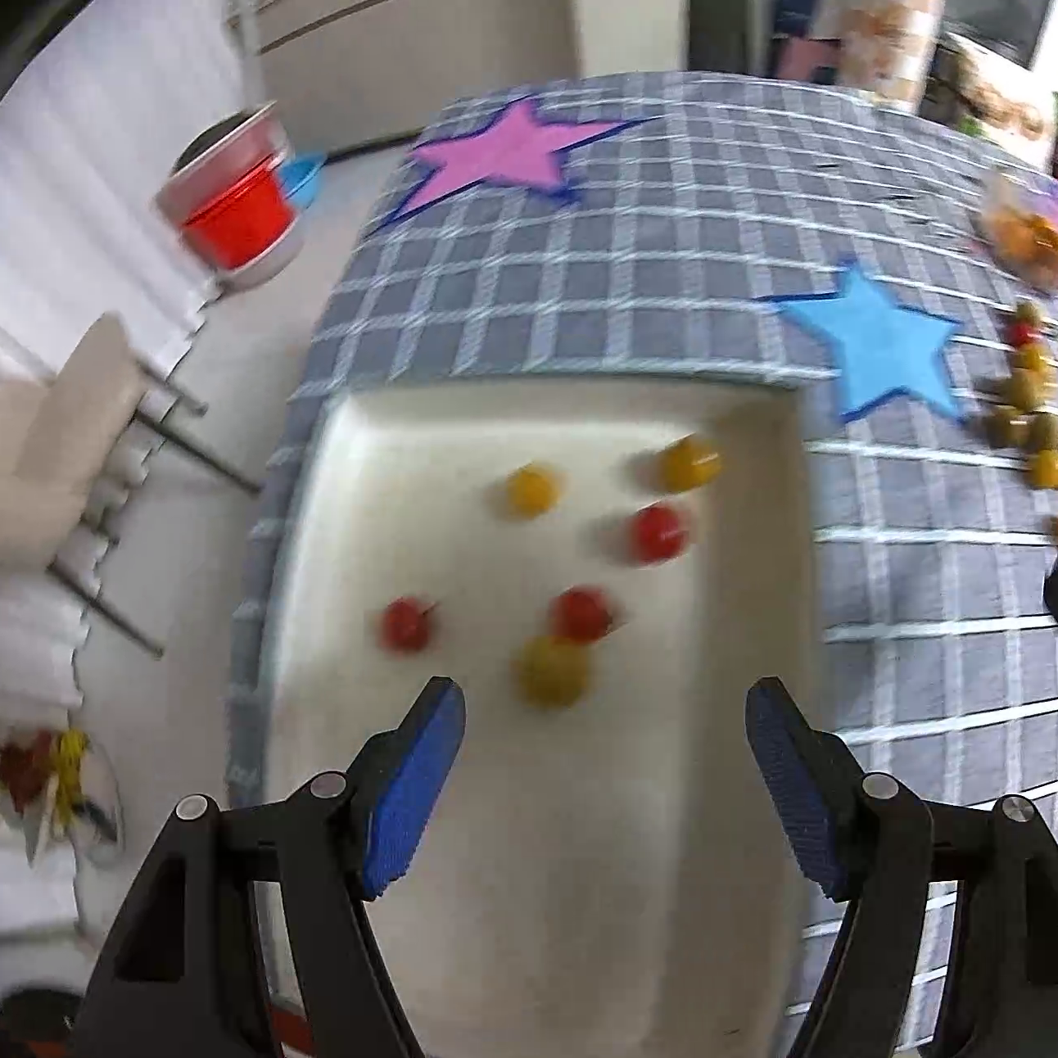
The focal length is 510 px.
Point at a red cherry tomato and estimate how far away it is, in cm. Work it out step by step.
Pixel: (656, 527)
Edges: (649, 506), (666, 559)
Apparent size = √((666 - 649)² + (559 - 506)²) = 56 px
Physical size ≈ 2.1 cm
Depth = focal length × physical size / apparent size = 510 × 2.1 / 56 = 19.1 cm
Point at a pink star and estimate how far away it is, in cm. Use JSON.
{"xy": [519, 146], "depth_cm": 31.2}
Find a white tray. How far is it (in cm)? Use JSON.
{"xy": [601, 889], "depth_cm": 16.1}
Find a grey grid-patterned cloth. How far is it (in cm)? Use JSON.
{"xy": [747, 187], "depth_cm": 27.5}
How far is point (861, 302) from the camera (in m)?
0.238
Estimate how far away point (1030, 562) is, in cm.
18.7
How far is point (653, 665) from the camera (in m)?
0.187
